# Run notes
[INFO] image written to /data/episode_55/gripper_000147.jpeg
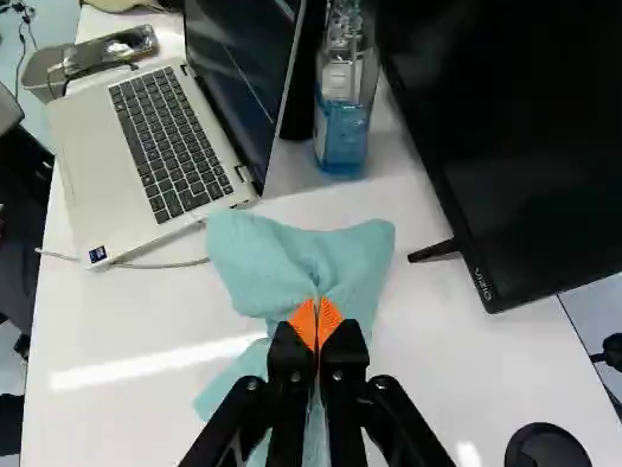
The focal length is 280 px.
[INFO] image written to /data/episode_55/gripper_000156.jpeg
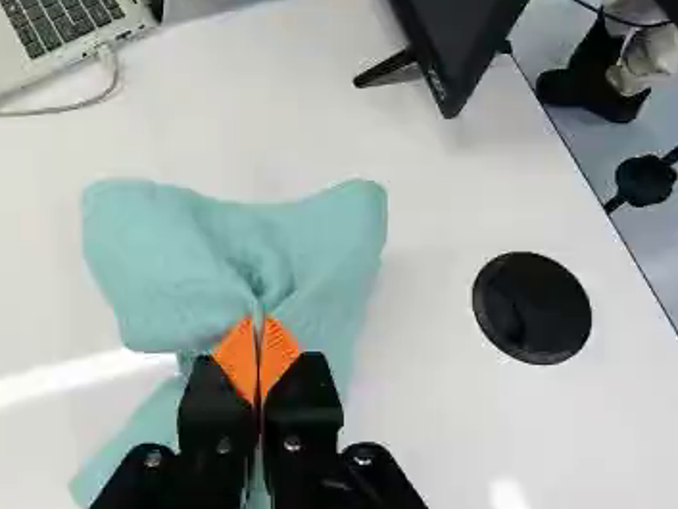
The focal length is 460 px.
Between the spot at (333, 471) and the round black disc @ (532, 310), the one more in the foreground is the spot at (333, 471).
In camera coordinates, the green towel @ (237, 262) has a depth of 195 millimeters.
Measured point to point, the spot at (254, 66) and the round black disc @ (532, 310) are 327 millimeters apart.
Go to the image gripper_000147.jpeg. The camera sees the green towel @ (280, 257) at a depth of 199 millimeters.
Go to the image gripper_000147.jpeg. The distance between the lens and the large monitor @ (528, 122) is 202 millimeters.
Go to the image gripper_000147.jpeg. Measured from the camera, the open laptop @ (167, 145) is 415 millimeters away.
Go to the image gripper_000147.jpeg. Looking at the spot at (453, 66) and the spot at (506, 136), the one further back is the spot at (453, 66).
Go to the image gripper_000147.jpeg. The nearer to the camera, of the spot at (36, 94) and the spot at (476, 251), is the spot at (476, 251).
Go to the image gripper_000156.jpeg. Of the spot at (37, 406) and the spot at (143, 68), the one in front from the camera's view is the spot at (37, 406).
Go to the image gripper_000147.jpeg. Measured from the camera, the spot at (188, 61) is 497 millimeters away.
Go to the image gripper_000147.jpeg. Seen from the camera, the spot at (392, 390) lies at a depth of 112 millimeters.
